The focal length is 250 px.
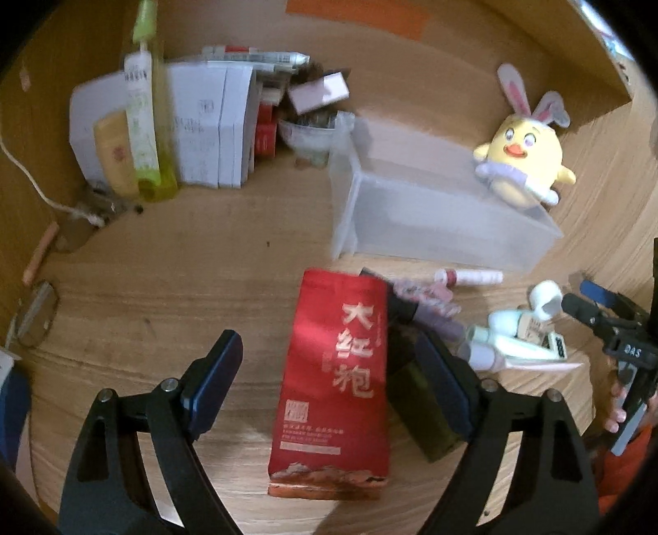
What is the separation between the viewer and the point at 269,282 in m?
0.179

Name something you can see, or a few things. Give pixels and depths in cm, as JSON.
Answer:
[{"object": "counter", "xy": [164, 296], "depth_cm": 15.3}, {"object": "red tea pouch", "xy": [332, 383], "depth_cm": 11.5}, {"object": "dark bottle", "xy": [415, 395], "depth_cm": 11.4}]

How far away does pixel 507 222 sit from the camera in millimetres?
181

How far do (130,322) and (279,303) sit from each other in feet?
0.365

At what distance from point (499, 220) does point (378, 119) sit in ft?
0.923

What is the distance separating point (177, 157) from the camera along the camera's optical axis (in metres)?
0.218

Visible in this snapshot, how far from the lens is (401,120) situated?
366mm

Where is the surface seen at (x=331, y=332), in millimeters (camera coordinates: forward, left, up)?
(135, -2, -36)

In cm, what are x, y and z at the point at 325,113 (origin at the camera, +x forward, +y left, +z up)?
(28.1, 0.4, 19.5)

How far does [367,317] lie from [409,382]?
46 millimetres

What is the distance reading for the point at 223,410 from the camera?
0.375 ft

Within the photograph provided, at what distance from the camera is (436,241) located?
20.2cm

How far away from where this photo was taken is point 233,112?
0.616 ft

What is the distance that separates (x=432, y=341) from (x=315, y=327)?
0.065m

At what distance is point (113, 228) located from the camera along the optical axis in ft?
0.600

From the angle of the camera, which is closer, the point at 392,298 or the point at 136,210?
the point at 392,298

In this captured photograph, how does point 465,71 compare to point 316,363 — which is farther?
point 465,71
